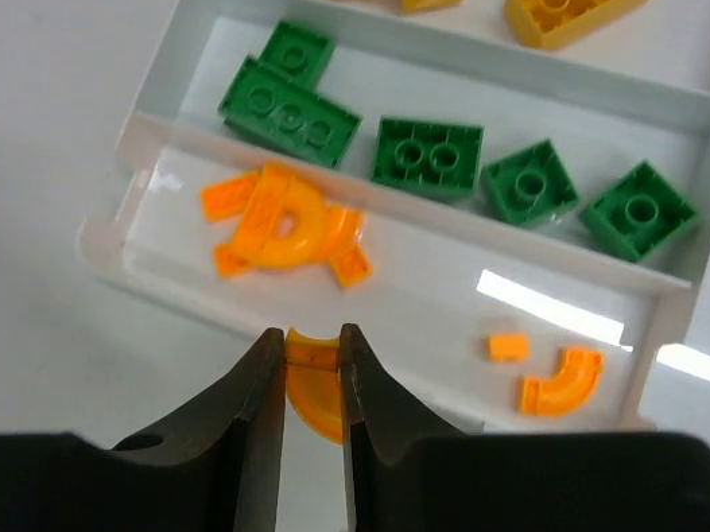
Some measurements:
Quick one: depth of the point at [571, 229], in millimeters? around 252 mm
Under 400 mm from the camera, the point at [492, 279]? yes
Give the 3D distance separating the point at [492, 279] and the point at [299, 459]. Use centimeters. around 12.6 cm
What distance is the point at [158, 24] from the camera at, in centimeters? around 30.0 cm
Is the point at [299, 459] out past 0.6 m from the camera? no
